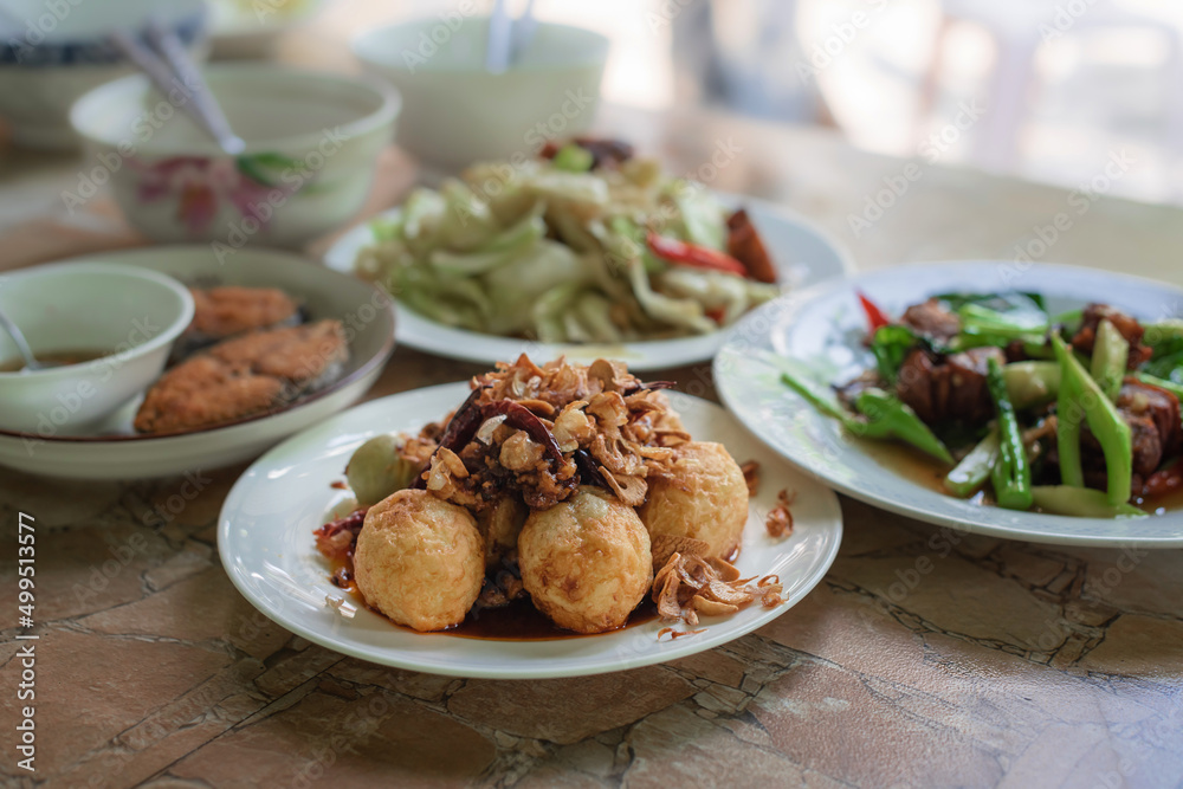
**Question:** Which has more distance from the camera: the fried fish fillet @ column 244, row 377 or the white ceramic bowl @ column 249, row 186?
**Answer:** the white ceramic bowl

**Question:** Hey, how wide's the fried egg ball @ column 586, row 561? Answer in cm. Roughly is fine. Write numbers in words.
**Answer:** five centimetres

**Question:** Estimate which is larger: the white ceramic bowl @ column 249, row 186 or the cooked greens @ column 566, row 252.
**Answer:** the cooked greens

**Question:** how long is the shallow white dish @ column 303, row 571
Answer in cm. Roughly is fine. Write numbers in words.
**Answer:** twenty-two centimetres

